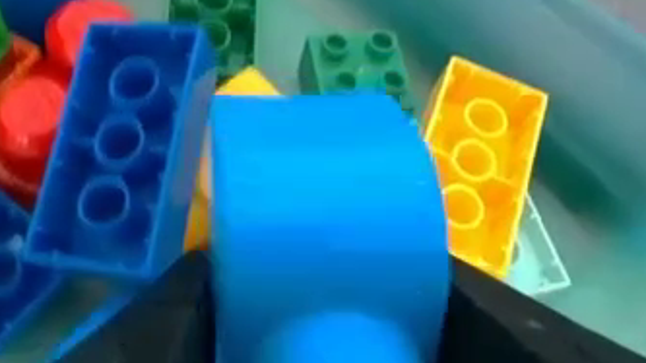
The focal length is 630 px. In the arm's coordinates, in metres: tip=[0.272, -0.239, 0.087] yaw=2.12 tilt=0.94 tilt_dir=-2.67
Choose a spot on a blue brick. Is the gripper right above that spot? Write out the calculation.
Blue brick: at (324, 272)
Spot straight below the gripper: (326, 276)
Offset right in the picture: about -0.005 m
Offset up in the picture: about -0.010 m
Picture right, in the arm's axes = (cos(yaw), sin(yaw)) = (cos(2.12), sin(2.12)) = (-0.522, 0.853)
Picture up, in the arm's axes = (-sin(yaw), cos(yaw)) = (-0.853, -0.522)
Move = offset right * picture right + offset up * picture up = -0.005 * (-0.522, 0.853) + (-0.010) * (-0.853, -0.522) = (0.011, 0.001) m
New position = tip + move = (0.272, -0.239) + (0.011, 0.001) = (0.283, -0.238) m
Length of the move = sqrt(0.011^2 + 0.001^2) = 0.011 m
Lined up (within 0.02 m)? 0.011 < 0.02, so yes
